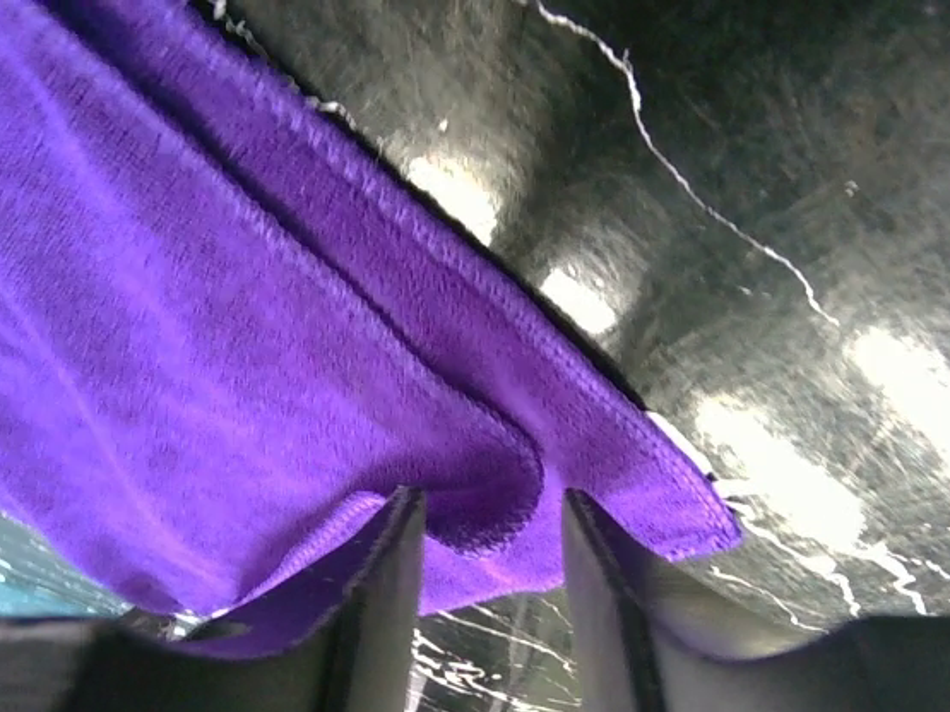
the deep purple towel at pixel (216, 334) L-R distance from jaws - Left 6.0 cm.
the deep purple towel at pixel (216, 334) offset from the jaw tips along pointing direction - 2.6 cm.
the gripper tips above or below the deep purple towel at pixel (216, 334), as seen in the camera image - Below.
